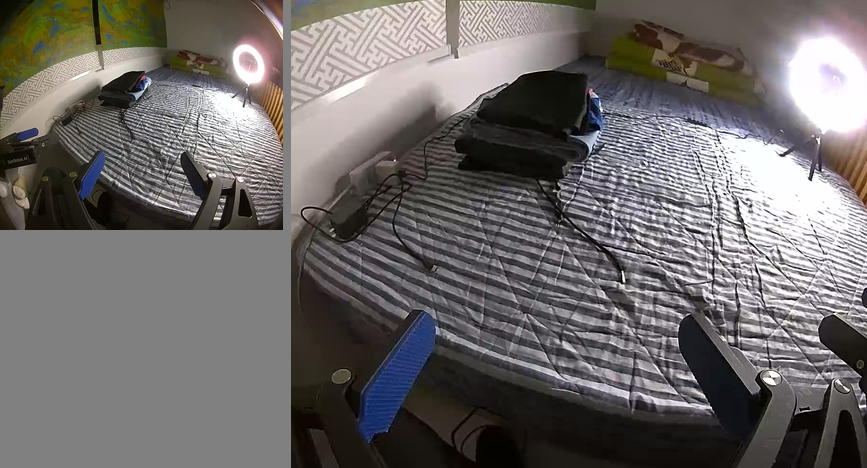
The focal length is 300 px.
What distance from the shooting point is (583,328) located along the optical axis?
411 millimetres

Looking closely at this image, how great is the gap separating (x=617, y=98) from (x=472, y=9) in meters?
0.70

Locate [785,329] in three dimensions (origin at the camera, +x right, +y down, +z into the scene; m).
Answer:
(0.370, 0.173, 0.416)

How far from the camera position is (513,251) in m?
0.49

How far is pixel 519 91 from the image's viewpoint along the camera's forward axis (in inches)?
25.60

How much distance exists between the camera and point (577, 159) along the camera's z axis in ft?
2.03

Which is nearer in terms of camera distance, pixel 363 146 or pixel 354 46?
pixel 354 46

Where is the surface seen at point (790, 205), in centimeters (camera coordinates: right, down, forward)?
(61.5, -7.3, 69.6)

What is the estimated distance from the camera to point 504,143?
592 mm

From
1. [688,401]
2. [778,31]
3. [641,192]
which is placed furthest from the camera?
[778,31]

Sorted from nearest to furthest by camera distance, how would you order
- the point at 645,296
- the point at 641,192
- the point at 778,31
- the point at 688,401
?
the point at 688,401 < the point at 645,296 < the point at 641,192 < the point at 778,31

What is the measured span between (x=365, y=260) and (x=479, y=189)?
28.4 cm

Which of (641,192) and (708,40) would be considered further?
(708,40)

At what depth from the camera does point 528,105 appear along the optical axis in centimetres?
61.3

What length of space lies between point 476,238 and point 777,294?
578 millimetres

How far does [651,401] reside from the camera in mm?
334

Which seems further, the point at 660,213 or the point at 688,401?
the point at 660,213

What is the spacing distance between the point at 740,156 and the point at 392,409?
1057mm

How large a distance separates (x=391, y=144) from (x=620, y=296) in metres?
0.67

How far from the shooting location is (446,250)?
475 millimetres

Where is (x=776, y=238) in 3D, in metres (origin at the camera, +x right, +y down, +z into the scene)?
(0.470, 0.014, 0.591)

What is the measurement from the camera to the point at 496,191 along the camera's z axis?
60.7 centimetres

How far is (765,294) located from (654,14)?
1.91 m
